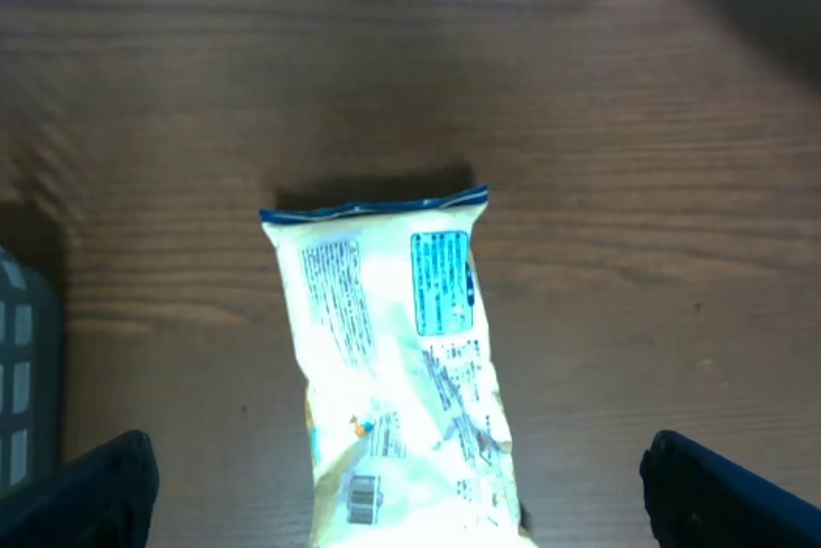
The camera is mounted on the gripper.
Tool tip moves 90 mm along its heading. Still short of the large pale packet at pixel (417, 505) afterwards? Yes.
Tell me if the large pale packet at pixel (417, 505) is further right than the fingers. Yes.
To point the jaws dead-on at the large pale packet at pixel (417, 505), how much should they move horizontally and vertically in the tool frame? 12 mm to the right, then 151 mm down.
